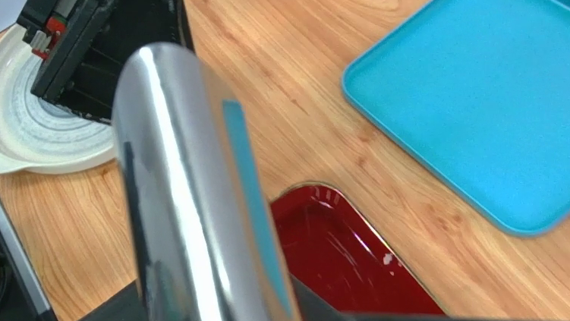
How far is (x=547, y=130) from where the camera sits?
38.3 centimetres

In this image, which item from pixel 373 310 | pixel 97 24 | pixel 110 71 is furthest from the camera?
pixel 373 310

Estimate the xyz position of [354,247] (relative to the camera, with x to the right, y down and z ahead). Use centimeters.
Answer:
(4.7, 6.2, 35.1)

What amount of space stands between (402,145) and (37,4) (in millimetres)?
270

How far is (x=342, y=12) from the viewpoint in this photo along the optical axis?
45.2cm

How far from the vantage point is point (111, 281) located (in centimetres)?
35.1

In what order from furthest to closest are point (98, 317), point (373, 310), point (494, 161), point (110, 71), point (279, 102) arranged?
1. point (279, 102)
2. point (494, 161)
3. point (373, 310)
4. point (110, 71)
5. point (98, 317)

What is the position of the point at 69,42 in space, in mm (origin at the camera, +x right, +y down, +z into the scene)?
(-81, -44, 177)

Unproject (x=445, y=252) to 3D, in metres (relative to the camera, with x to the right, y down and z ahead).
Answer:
(0.108, 0.063, 0.349)

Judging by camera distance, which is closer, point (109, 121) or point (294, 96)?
point (109, 121)

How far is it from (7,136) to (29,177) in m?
0.043

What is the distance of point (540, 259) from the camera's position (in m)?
0.343

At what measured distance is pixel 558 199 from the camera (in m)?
0.358

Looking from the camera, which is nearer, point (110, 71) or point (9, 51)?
point (110, 71)

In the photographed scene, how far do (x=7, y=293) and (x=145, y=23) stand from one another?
26.2 cm

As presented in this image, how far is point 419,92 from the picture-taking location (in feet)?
1.330

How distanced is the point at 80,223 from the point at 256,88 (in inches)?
7.29

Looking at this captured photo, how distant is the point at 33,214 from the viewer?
0.380 m

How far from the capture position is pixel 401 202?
0.368m

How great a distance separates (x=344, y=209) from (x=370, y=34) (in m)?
0.166

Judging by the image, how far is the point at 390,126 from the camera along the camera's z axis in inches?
15.48

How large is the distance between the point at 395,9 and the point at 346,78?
8.6 centimetres

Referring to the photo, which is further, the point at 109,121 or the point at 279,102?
the point at 279,102
